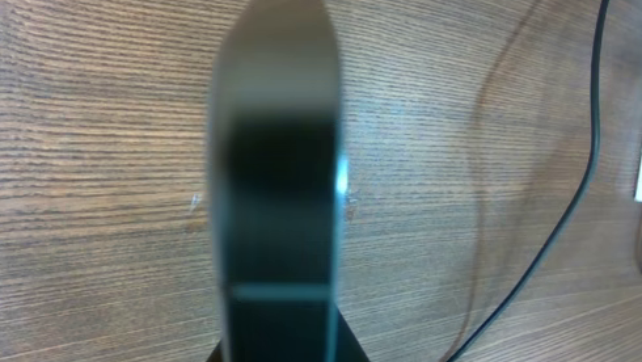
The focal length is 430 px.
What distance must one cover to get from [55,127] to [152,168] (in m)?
0.037

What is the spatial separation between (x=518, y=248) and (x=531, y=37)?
0.486ft

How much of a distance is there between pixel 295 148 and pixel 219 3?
0.133 metres

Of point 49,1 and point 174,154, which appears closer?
point 49,1

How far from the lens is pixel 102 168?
15.3 cm

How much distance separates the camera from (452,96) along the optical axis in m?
0.243

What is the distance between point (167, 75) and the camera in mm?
158

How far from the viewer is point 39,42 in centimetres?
13.3

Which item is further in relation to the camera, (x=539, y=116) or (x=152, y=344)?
(x=539, y=116)

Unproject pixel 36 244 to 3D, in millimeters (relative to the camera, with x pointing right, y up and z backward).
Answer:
(-103, -23, -147)

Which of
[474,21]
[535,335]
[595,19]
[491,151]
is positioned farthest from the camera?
[535,335]

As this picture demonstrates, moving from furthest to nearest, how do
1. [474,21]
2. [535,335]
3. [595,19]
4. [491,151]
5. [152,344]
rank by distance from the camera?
1. [535,335]
2. [595,19]
3. [491,151]
4. [474,21]
5. [152,344]

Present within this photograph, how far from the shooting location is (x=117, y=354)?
0.572ft

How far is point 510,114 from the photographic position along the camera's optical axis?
27.6 cm

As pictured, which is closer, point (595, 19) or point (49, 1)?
point (49, 1)

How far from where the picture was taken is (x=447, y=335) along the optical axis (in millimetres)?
299

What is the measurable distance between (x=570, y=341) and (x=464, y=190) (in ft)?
0.806

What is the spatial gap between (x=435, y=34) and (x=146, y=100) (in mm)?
152

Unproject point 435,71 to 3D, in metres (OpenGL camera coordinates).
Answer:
(0.062, 0.059, -0.232)

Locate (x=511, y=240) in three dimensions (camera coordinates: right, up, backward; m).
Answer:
(0.136, -0.042, -0.312)

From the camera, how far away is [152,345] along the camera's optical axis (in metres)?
0.182

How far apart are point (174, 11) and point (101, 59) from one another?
0.032m

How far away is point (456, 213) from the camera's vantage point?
0.271 metres
